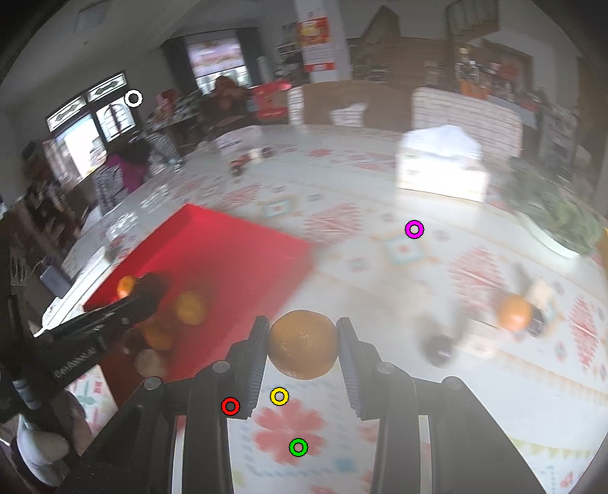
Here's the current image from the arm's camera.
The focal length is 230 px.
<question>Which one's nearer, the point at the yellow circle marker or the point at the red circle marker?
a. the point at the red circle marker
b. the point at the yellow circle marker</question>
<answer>a.</answer>
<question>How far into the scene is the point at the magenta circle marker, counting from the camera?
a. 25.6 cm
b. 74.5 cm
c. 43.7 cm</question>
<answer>a.</answer>
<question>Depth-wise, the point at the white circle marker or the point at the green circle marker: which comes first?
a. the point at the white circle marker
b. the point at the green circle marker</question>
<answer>b.</answer>
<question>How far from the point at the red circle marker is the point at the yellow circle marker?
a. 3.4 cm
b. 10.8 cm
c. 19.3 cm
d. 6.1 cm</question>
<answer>b.</answer>
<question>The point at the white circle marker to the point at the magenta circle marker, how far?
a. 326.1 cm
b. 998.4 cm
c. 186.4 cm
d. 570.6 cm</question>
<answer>d.</answer>
